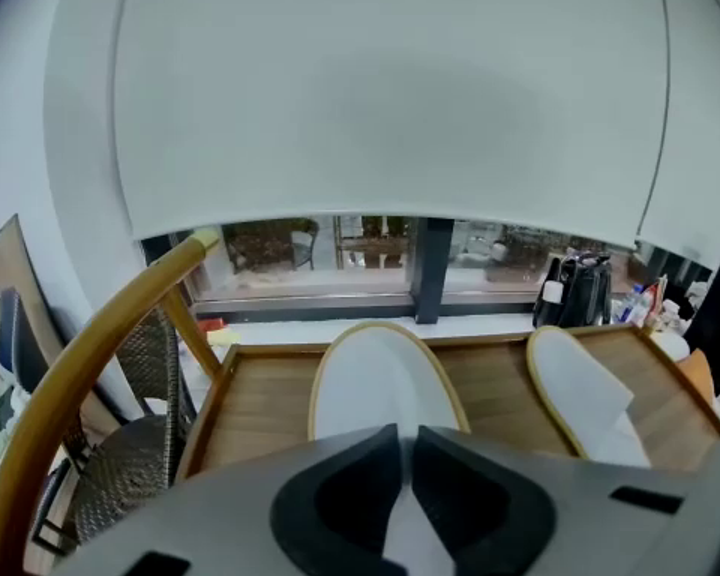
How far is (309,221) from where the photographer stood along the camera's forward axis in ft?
2.824

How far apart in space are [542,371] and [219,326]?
2.955ft

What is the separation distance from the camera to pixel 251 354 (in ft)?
0.827

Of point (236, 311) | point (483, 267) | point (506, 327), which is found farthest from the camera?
point (483, 267)

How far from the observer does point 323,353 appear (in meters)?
0.248

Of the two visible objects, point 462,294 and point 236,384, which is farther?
point 462,294

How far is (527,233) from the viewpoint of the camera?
835mm

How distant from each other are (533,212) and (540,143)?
187mm

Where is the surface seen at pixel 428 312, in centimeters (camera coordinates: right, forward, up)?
(22.4, 71.9, -8.0)

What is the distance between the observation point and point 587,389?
0.161 m

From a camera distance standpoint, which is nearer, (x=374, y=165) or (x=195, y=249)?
(x=195, y=249)

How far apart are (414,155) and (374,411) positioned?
524 millimetres

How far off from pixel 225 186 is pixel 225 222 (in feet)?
0.291

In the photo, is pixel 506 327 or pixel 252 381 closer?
pixel 252 381

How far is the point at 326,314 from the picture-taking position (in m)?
0.785

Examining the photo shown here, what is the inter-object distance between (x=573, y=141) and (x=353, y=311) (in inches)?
33.59

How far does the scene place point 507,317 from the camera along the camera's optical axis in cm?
74.1

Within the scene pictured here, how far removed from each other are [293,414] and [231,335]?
65.6 cm

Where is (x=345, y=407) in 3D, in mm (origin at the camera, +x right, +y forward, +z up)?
(-11, 134, -76)

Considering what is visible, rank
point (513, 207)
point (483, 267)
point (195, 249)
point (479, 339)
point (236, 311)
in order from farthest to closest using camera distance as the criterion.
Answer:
point (483, 267) > point (236, 311) > point (513, 207) > point (479, 339) > point (195, 249)

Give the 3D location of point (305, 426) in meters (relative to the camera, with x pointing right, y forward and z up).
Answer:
(-0.053, 0.183, -0.122)

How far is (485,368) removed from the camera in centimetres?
22.2

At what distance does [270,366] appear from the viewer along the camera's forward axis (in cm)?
24.2
